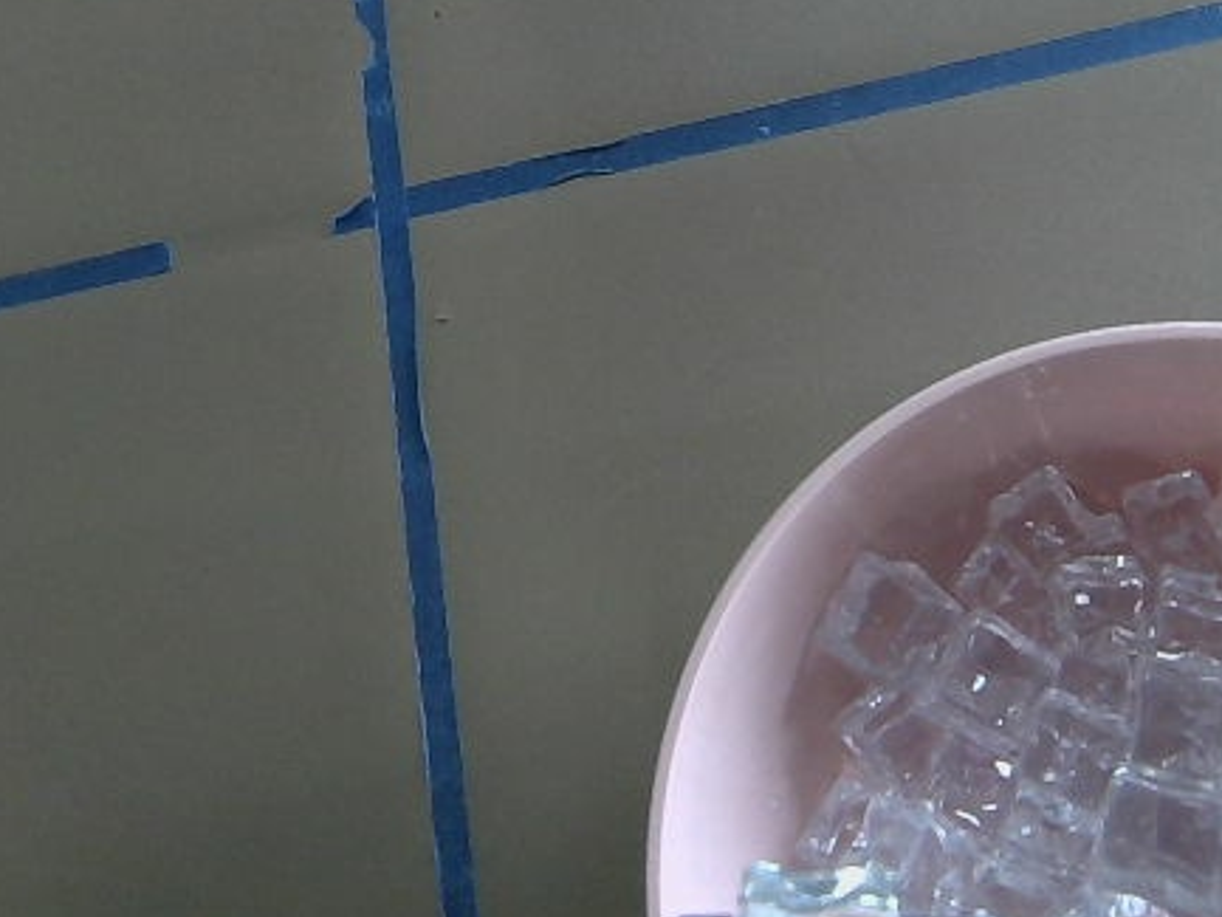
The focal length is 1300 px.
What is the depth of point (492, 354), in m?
0.38
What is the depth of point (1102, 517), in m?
0.30
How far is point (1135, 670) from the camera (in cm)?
28.7
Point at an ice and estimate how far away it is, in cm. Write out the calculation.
Pixel: (884, 622)
Edges: (846, 664), (920, 572)
Size in the image = sqrt((920 - 846)^2 + (664 - 572)^2) = 118 px
Physical size: about 2.7 cm
Depth = focal length * physical size / size in the image = 1300 * 2.7 / 118 = 29.7 cm
